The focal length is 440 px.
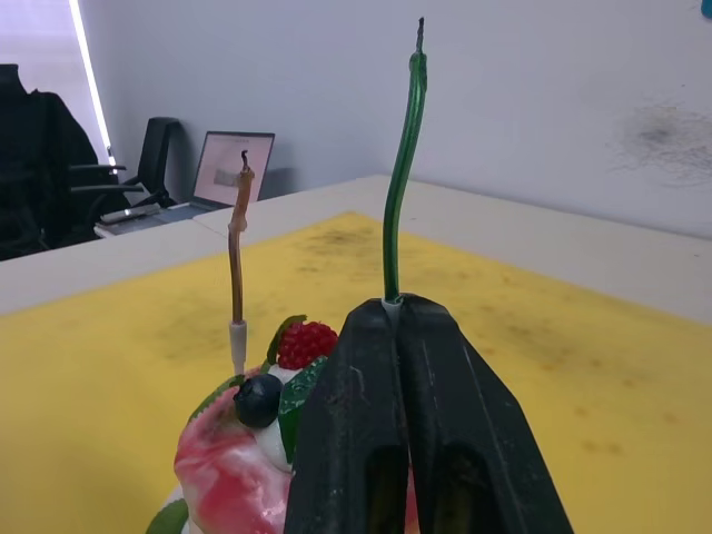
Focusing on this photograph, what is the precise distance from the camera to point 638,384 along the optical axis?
24.2 cm

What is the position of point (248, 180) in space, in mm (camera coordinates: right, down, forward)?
(-32, -25, 131)

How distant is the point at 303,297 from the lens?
13.84 inches

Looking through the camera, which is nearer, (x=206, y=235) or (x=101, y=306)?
(x=101, y=306)

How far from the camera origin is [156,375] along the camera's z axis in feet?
0.851

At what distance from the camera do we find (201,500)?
110 mm

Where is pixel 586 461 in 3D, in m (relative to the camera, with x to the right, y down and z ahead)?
(0.106, 0.090, 0.194)

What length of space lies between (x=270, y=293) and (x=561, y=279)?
0.871 ft

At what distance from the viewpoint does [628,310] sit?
318 mm

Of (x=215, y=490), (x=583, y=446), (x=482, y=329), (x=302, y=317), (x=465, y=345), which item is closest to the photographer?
(x=465, y=345)

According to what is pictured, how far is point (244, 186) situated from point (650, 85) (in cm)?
56.0

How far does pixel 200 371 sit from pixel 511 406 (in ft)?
0.764

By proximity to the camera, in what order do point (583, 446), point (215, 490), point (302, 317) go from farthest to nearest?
point (583, 446) → point (302, 317) → point (215, 490)

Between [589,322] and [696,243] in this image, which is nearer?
[589,322]

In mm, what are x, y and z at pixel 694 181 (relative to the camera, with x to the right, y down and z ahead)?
(388, -92, 485)

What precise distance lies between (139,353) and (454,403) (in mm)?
274

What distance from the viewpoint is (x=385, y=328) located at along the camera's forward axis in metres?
0.077

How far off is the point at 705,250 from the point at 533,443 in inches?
20.53

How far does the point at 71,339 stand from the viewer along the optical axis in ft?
0.989

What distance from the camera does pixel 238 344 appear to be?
14.0cm

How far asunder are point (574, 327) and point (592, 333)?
0.038ft

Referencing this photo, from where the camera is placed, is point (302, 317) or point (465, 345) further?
point (302, 317)

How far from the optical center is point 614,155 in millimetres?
544
